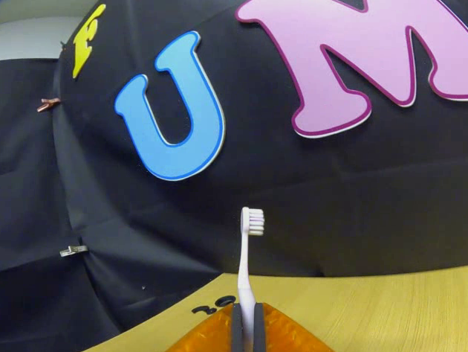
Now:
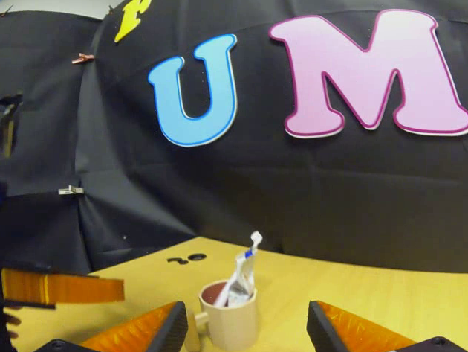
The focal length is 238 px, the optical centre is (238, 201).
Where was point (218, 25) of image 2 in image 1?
[174, 26]
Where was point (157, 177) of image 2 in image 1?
[158, 219]
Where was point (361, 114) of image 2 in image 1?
[389, 88]
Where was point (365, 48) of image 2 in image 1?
[361, 8]
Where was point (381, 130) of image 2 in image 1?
[419, 105]
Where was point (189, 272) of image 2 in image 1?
hidden
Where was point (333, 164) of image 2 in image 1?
[371, 163]
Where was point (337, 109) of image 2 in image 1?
[356, 88]
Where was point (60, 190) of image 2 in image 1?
[61, 252]
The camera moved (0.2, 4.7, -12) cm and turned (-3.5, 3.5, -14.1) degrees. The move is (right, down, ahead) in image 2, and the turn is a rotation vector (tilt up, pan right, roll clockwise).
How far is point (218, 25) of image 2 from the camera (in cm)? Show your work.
Match in image 1: (174, 26)
Lens distortion: too large to triangulate
Depth by eye ≈ 45.0 cm
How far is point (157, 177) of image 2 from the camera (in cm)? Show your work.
Match in image 1: (158, 219)
Lens distortion: too large to triangulate
Depth by eye ≈ 72.7 cm
